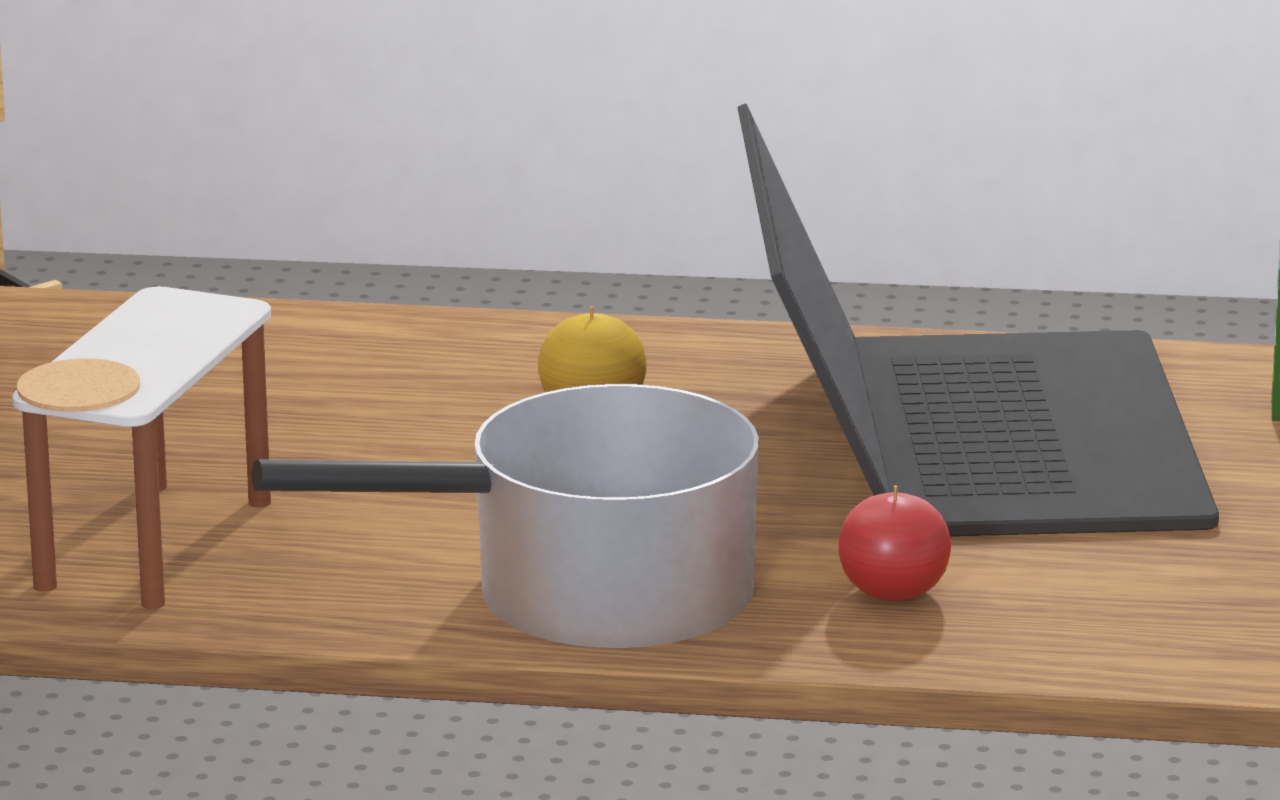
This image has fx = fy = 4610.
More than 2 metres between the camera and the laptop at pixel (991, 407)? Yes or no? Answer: yes
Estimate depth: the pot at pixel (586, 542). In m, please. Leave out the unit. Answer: 3.17
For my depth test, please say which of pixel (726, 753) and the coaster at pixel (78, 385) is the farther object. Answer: pixel (726, 753)
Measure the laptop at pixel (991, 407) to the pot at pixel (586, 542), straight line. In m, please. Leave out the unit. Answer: 0.50
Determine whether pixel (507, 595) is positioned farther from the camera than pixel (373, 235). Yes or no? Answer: no
